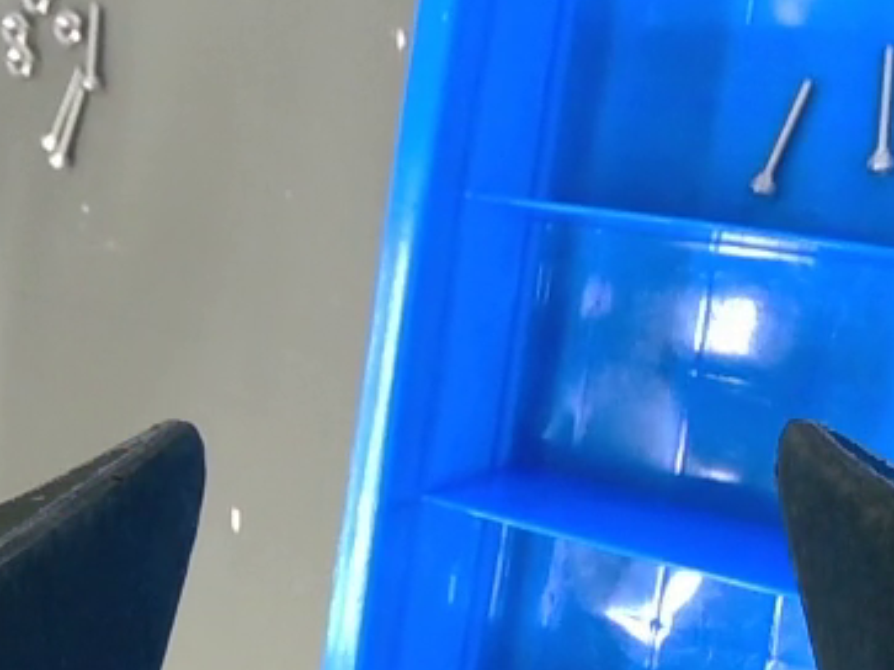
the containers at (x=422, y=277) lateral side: Left
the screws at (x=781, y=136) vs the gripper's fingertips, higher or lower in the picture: Higher
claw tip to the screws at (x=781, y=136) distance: 16.7 cm
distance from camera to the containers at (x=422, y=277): 24.2 cm
